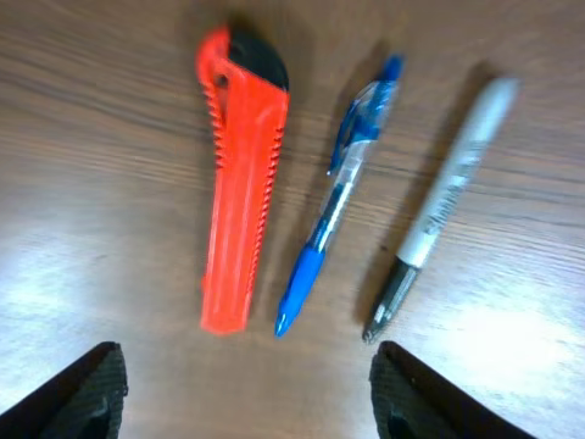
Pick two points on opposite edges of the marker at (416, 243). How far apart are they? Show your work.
Physical span: about 13.9 cm
Endpoints: (364, 341), (506, 78)
Apparent span = sqrt((506 - 364)^2 + (341 - 78)^2) = 299 px
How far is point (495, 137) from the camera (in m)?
0.173
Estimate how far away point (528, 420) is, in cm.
23.2
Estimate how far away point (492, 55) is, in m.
0.160
